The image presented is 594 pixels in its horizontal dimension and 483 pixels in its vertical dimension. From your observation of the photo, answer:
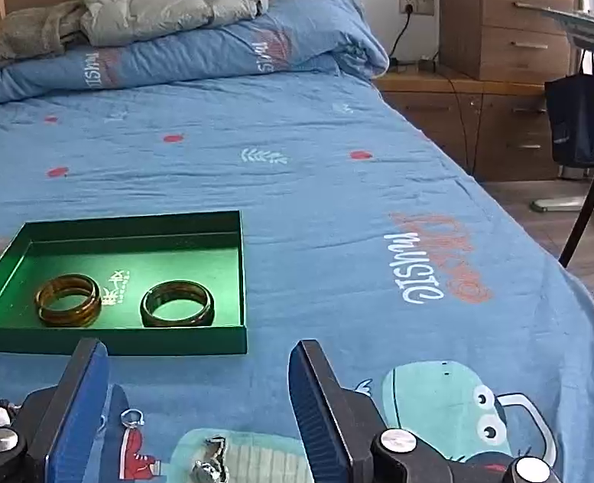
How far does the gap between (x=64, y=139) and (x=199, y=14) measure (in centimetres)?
65.0

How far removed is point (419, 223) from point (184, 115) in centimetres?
68.8

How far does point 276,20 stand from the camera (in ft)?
4.70

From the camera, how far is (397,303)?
19.38 inches

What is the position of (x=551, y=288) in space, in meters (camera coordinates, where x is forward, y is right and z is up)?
(0.522, 0.319, -0.058)

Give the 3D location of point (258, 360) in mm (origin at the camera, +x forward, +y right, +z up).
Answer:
(423, -33, -109)

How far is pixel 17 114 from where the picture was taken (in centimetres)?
120.0

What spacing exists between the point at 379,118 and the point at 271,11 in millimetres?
670

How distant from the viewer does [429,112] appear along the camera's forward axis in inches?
67.05

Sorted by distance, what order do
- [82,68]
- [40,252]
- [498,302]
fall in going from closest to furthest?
[498,302], [40,252], [82,68]

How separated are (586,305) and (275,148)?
0.62m

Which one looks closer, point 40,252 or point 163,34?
point 40,252

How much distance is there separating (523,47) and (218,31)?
47.45 inches

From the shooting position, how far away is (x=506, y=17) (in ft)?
5.12

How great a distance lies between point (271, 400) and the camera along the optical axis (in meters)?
0.39

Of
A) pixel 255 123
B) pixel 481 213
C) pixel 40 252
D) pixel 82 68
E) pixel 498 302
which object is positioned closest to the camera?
pixel 498 302

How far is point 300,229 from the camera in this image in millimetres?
631

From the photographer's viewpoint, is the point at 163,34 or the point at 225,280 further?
the point at 163,34

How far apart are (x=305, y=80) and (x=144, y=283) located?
3.452ft

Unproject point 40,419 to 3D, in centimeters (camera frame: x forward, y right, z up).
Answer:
(7.6, -4.7, -3.5)

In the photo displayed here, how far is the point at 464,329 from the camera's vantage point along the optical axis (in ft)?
1.51

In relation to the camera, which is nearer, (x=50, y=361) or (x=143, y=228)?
(x=50, y=361)

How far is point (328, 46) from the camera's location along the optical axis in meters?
1.44
